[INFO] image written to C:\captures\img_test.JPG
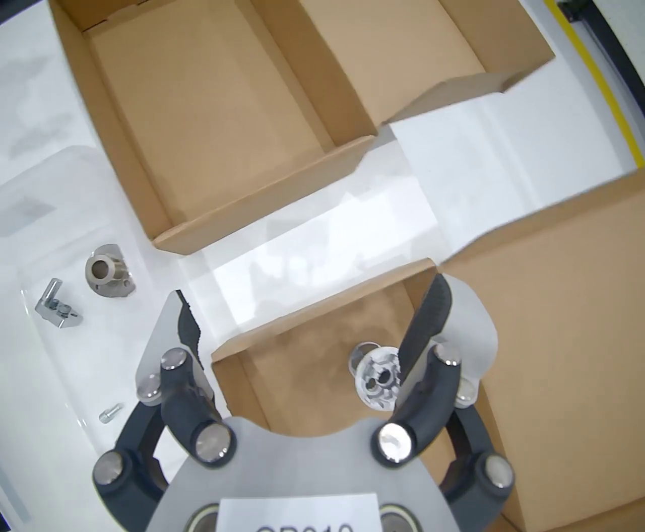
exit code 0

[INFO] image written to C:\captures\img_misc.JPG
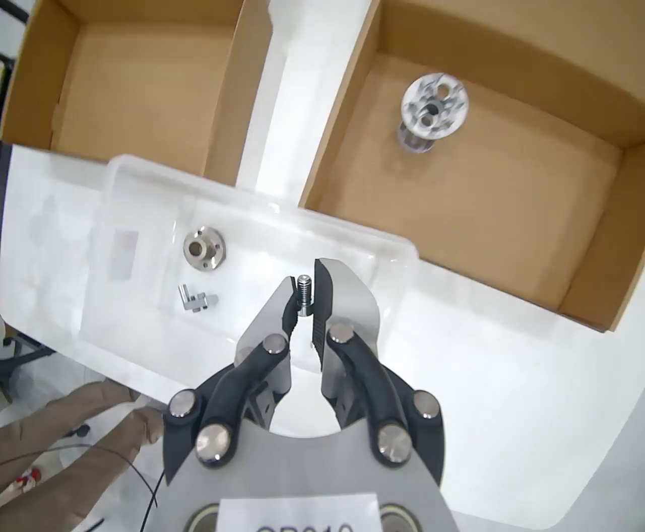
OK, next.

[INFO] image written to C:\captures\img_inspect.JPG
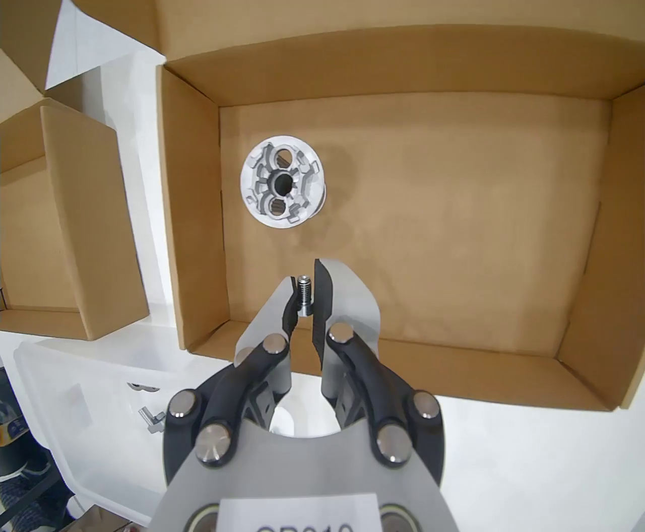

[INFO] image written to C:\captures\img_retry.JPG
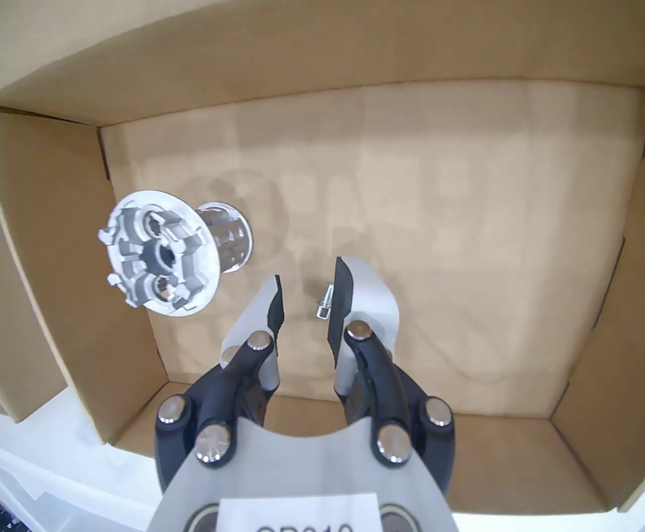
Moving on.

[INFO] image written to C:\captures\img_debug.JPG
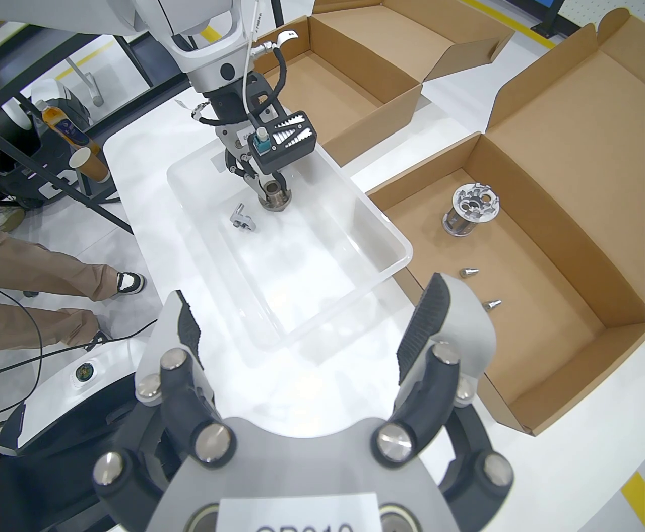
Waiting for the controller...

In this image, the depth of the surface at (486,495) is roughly 2.2 inches.
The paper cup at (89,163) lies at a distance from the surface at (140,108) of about 10.3 inches.
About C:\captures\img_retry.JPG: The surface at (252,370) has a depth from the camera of 3.1 inches.
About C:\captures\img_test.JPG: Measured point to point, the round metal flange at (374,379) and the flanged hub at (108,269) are 11.0 inches apart.
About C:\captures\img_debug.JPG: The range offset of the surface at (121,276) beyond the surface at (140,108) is 9.6 inches.
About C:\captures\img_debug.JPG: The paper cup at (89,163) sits 27.4 inches from the camera.
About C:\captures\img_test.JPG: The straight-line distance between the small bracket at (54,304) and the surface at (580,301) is 19.2 inches.
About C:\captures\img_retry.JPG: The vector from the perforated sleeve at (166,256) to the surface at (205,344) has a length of 4.4 inches.
